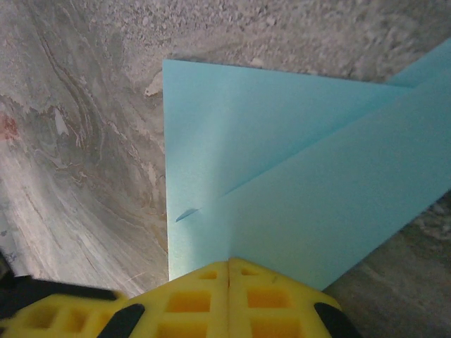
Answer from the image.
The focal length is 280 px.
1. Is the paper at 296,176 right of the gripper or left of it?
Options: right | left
right
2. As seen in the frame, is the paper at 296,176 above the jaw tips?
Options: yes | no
yes
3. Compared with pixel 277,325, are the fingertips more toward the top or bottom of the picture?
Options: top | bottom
top
